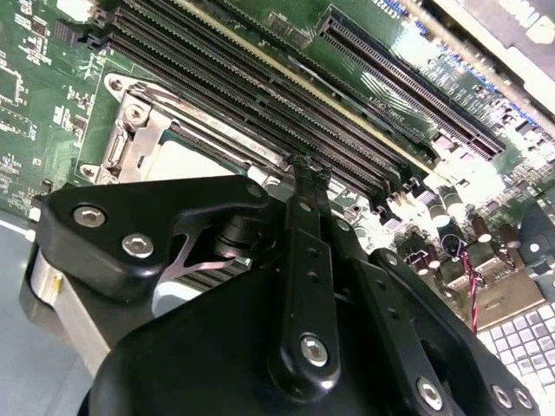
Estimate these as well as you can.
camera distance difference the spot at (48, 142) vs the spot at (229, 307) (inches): 3.8
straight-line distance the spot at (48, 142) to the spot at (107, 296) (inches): 5.3
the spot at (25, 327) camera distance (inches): 6.9
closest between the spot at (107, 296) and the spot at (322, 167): spot at (107, 296)
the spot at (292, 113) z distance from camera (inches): 5.6
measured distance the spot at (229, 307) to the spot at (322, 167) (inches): 3.9
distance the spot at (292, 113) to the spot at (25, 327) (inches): 6.8
